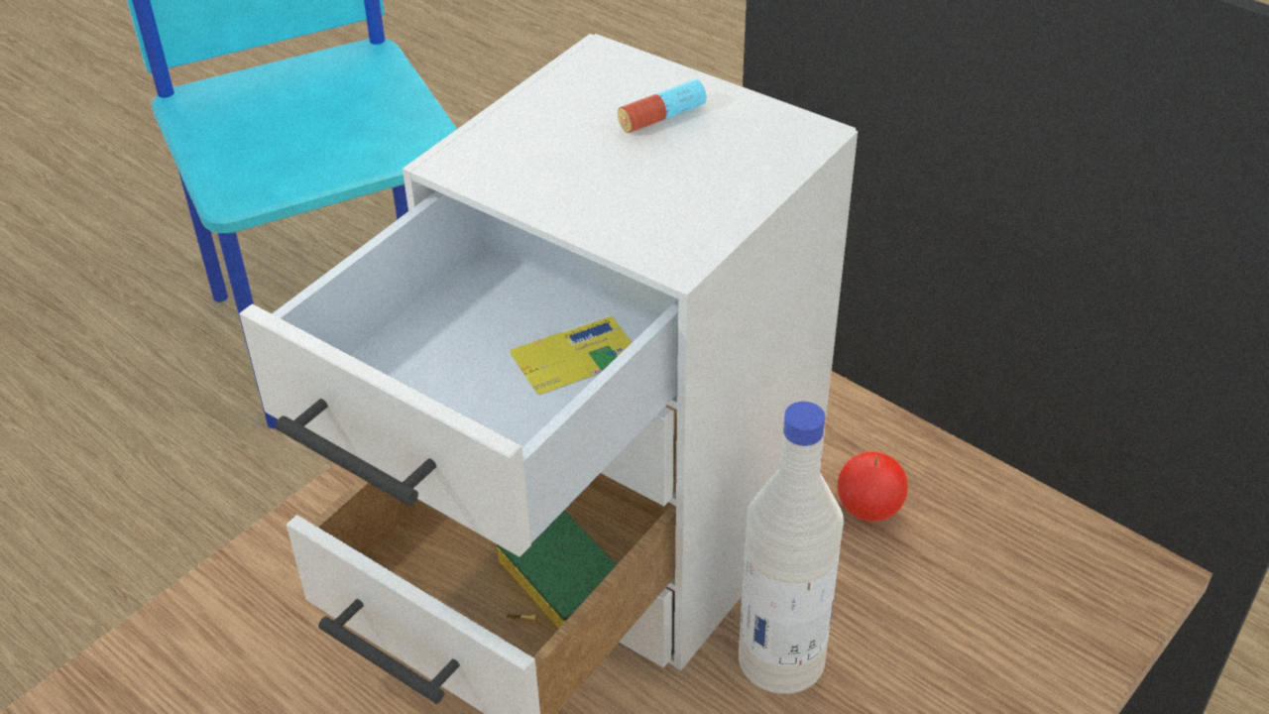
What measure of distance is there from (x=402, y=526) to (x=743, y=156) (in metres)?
0.433

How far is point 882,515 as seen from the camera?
1.369 m

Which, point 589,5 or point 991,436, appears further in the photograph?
point 589,5

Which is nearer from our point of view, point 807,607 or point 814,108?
point 807,607

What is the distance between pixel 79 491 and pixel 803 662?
1.631 meters

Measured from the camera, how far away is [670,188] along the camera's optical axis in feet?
3.518

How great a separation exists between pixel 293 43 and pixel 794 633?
2.681 meters

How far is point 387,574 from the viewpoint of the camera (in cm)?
109.2

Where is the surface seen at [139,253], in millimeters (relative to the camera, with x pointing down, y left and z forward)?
(-207, 989, 2925)

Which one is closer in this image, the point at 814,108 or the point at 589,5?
the point at 814,108

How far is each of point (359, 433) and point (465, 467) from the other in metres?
0.100

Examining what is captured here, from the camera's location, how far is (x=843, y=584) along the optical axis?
1344 mm

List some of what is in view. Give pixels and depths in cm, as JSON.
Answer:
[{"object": "card", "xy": [571, 354], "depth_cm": 109.3}, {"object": "battery", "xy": [661, 105], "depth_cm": 112.2}]

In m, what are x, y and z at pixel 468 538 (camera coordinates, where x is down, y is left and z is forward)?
(0.154, 0.140, 1.239)

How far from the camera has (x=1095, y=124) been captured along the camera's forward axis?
1.473m

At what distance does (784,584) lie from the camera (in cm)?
115.8

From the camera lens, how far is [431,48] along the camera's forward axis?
11.431ft

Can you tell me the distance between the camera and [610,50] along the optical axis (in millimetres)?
1214
